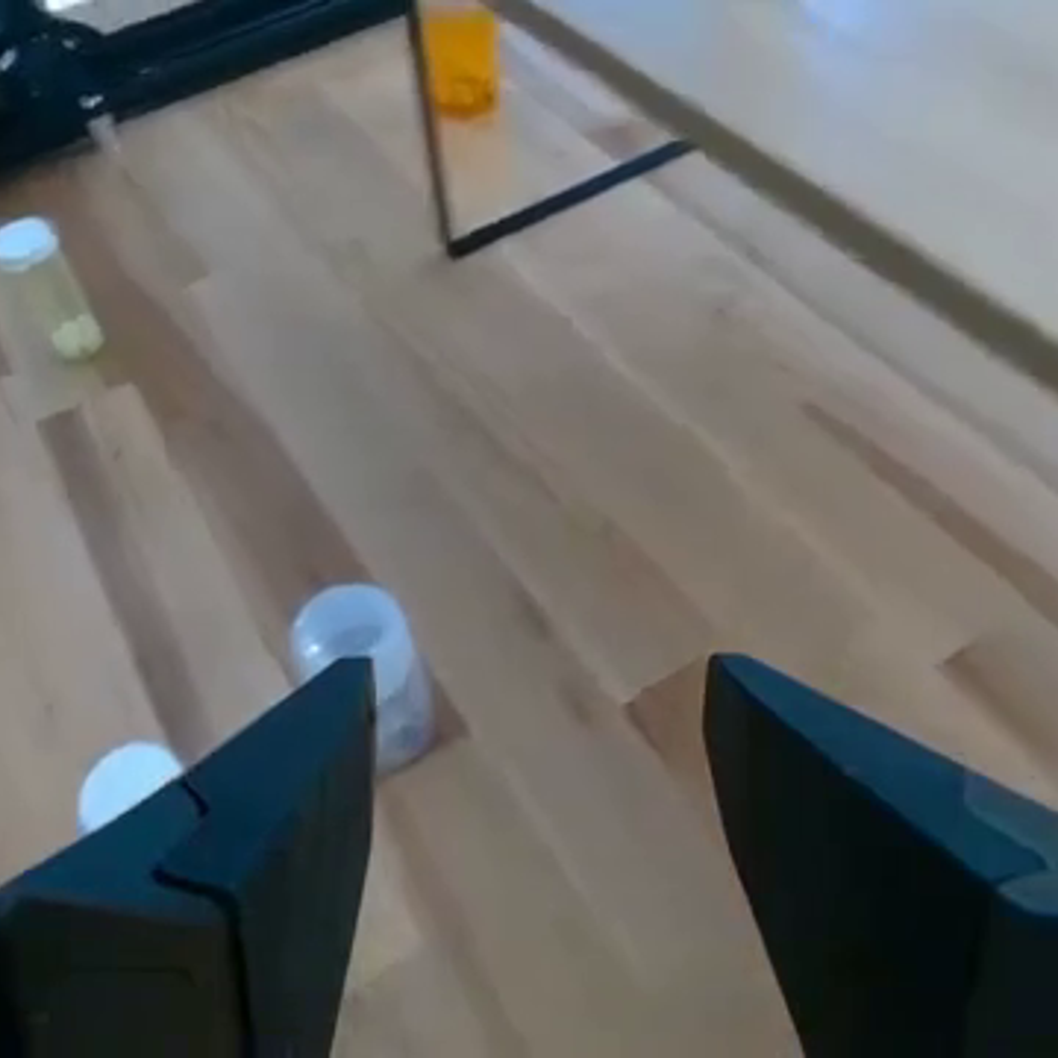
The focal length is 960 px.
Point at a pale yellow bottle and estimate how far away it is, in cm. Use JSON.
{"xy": [24, 245], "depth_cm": 39.0}
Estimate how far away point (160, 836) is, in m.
0.065
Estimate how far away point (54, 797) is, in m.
0.306
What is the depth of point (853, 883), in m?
0.074
